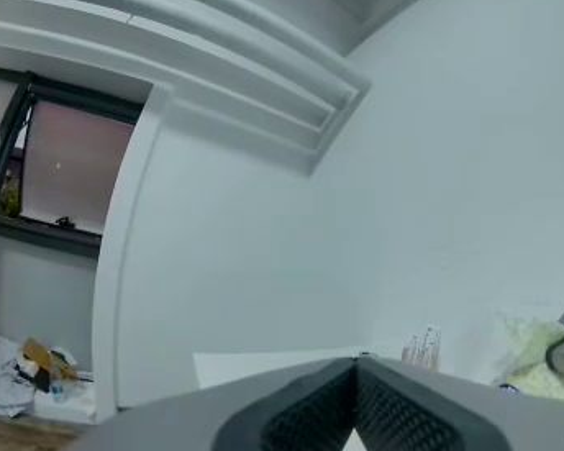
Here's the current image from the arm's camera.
Pixel [322, 271] is at a depth of 118 centimeters.
The distance between the lens and pixel [410, 17] is 100 centimeters.
The distance from the camera to pixel [548, 117] is 38 centimeters.
The estimated depth of pixel [179, 146] from the camera is 130 centimeters.
